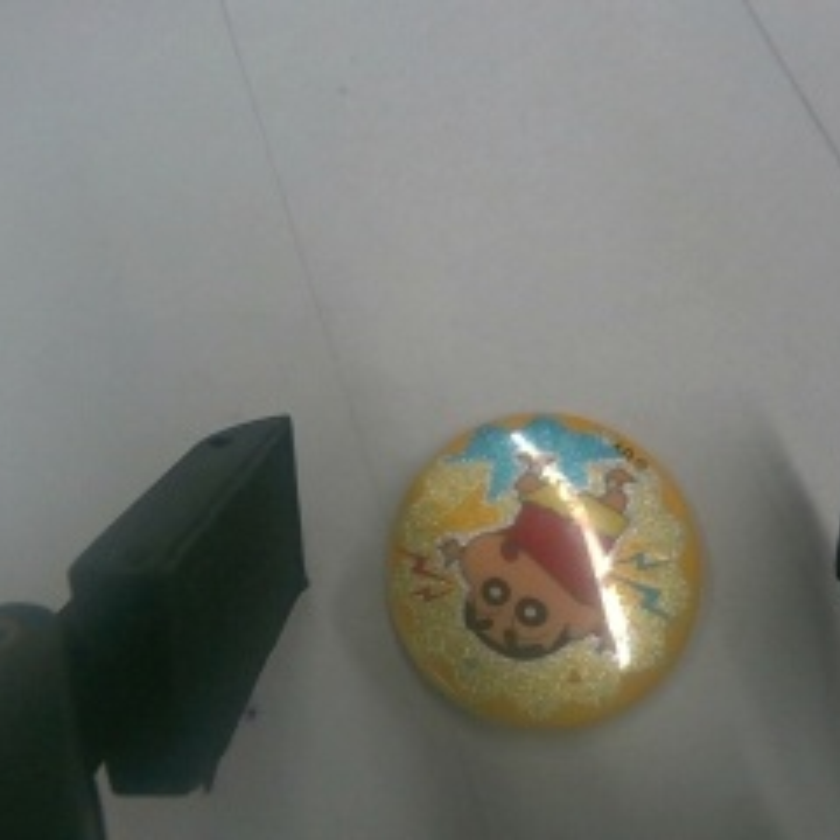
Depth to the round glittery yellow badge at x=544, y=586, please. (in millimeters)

104 mm.

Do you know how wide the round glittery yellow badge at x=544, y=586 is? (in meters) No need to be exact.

0.04 m.

